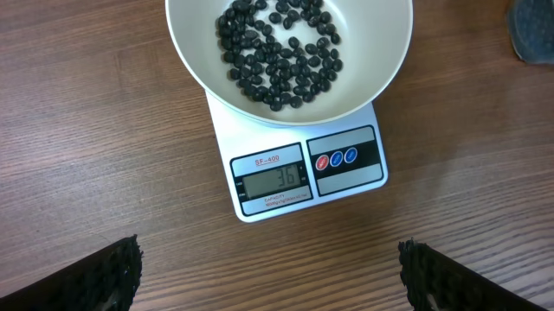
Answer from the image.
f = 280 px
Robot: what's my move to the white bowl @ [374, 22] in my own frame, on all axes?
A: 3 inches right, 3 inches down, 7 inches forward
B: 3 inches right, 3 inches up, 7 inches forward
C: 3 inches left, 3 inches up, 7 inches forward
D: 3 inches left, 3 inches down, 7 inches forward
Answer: B
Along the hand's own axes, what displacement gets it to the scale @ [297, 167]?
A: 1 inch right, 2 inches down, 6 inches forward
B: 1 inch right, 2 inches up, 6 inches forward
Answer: A
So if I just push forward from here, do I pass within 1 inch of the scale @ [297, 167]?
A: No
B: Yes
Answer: A
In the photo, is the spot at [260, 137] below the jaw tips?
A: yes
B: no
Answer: B
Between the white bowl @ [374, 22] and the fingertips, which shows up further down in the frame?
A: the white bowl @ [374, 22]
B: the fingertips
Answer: B
